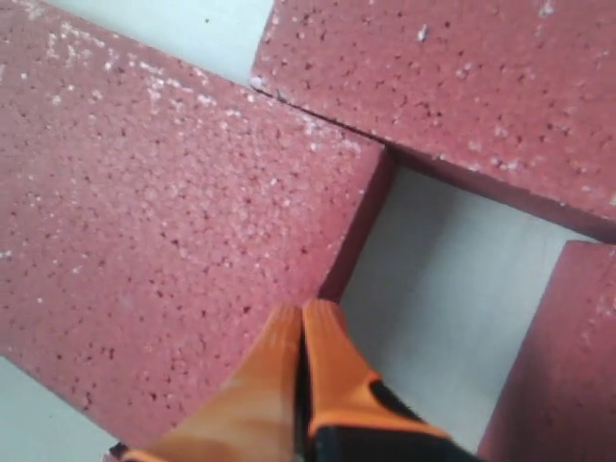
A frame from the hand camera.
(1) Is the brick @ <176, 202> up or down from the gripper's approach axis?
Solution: Move up.
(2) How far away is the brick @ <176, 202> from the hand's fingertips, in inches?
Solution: Around 2.4 in to the brick @ <176, 202>.
